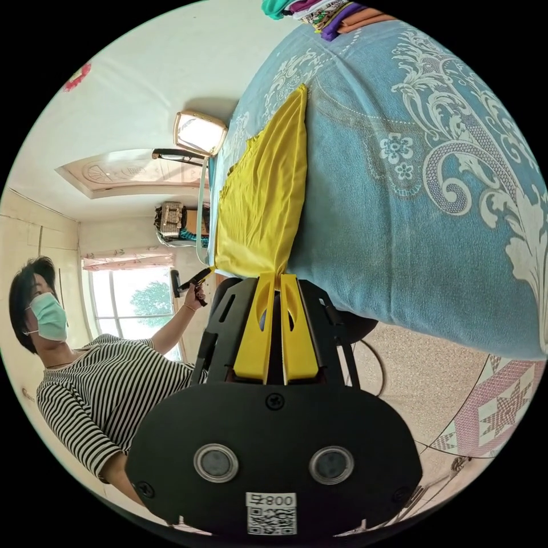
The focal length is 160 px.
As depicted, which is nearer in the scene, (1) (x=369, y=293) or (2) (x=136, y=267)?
(1) (x=369, y=293)

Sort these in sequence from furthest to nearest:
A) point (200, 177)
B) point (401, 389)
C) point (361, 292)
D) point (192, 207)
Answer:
point (192, 207) → point (200, 177) → point (401, 389) → point (361, 292)

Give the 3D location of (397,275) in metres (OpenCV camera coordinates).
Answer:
(0.124, -0.003, 0.136)

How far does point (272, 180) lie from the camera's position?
12.54 inches

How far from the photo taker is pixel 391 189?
0.437 feet

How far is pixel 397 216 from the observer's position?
0.13 m

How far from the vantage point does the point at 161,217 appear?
226.2 centimetres

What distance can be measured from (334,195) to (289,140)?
198mm

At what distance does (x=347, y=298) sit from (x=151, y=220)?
162.53 inches

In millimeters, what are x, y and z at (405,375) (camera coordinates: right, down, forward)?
(659, 495, 554)

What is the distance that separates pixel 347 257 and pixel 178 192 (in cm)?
292.2

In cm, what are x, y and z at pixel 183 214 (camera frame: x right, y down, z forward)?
(-174.8, -118.4, 256.7)

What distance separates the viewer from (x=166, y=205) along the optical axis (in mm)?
2269

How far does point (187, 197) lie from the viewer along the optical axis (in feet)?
7.53

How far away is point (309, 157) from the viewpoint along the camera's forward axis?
0.806 ft

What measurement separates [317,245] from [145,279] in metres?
4.27

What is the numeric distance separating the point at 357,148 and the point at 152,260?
4.04m

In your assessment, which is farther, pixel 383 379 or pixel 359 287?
pixel 383 379

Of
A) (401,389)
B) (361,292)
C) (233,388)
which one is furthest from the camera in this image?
(401,389)

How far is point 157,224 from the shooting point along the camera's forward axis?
2.33m

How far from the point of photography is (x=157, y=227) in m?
2.36

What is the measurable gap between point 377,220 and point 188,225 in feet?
10.53

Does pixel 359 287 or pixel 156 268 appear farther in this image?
pixel 156 268
